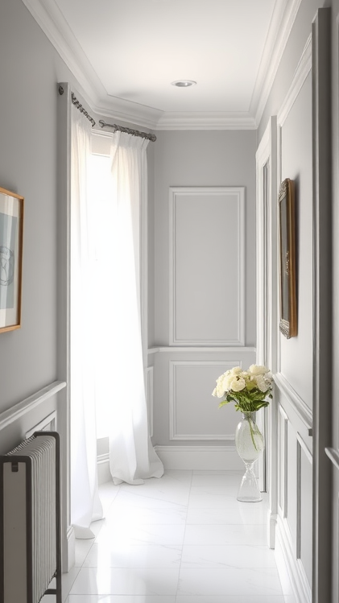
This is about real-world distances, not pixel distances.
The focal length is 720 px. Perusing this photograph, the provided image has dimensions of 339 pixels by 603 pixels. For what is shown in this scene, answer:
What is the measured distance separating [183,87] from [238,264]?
1.59 metres

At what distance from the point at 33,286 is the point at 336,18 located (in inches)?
71.4

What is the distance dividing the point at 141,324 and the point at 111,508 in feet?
4.94

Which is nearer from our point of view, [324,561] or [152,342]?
[324,561]

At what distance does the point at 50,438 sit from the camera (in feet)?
10.6

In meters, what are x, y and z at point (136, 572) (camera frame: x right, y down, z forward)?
(-0.17, 1.41, 3.70)

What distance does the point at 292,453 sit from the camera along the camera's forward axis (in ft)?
11.4

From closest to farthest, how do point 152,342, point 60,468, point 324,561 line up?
point 324,561
point 60,468
point 152,342

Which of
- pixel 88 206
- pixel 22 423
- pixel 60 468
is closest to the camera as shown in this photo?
pixel 22 423

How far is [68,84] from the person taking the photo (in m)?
3.95

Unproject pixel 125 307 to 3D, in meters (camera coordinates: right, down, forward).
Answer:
(-0.34, 0.04, 5.45)

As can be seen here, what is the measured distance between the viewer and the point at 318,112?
7.90ft

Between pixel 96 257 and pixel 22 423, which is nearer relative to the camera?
pixel 22 423

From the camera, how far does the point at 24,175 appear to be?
10.6ft

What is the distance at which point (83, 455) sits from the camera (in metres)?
4.29

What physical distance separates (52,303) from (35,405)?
30.8 inches

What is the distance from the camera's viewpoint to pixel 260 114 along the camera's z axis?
5510mm

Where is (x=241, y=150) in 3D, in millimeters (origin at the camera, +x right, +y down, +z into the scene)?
(592, -1245, 6011)

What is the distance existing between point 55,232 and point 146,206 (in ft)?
6.42

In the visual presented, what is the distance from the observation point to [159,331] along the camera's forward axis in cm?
606

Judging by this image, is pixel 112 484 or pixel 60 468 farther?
pixel 112 484

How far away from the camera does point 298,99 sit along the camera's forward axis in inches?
126

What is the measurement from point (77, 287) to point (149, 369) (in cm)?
170
